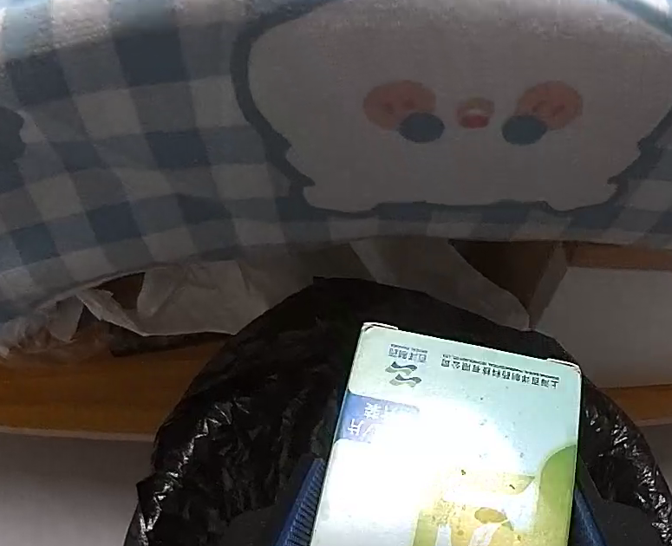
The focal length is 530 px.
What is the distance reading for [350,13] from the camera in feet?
0.320

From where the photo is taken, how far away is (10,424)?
35.7cm

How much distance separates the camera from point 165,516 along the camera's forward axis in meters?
0.225

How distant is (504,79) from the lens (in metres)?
0.107

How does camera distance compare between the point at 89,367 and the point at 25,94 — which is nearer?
the point at 25,94

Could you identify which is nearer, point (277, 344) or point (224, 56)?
point (224, 56)

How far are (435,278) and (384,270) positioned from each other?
0.028 metres

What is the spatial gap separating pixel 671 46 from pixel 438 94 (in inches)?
2.14

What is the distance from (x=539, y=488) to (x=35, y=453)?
1.870ft

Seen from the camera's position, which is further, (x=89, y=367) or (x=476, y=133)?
(x=89, y=367)

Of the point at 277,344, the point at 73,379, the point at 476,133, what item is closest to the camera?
the point at 476,133

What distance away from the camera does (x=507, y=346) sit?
9.58 inches

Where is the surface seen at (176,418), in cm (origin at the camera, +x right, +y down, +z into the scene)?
(-8.0, 6.8, 24.6)

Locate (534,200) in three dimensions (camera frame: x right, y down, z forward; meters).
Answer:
(0.054, -0.021, 0.140)

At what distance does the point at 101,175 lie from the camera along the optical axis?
13.5cm

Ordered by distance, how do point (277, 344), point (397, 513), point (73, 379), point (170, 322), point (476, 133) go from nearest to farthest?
point (397, 513) → point (476, 133) → point (277, 344) → point (170, 322) → point (73, 379)

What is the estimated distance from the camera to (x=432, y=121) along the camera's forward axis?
0.120 metres

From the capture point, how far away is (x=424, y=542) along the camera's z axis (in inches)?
3.39

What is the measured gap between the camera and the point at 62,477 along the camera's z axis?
479 mm

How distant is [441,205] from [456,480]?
0.079m

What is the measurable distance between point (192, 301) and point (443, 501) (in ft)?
0.876

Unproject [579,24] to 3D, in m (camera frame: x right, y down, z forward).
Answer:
(0.048, -0.054, 0.094)

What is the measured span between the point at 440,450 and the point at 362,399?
0.71 inches
